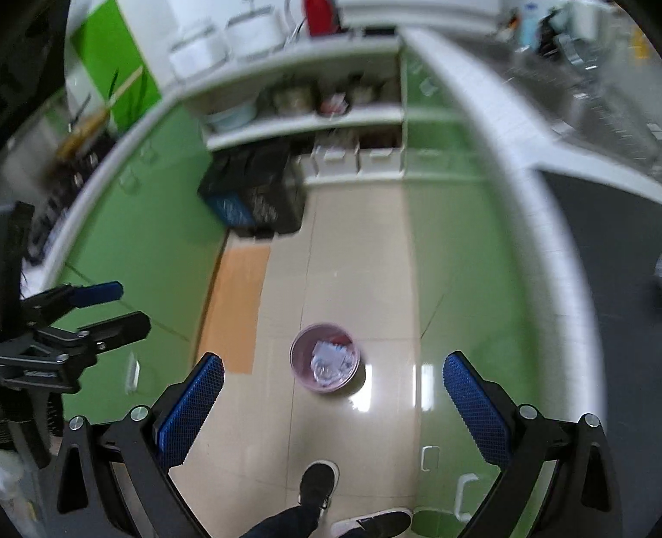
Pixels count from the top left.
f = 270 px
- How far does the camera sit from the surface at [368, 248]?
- About 45.3 inches.
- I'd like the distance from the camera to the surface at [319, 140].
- About 47.9 inches.
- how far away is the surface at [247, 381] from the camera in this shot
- About 37.1 inches.
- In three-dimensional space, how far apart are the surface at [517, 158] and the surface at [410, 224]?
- About 39.4 inches.
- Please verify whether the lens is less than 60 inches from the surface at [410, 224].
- Yes.
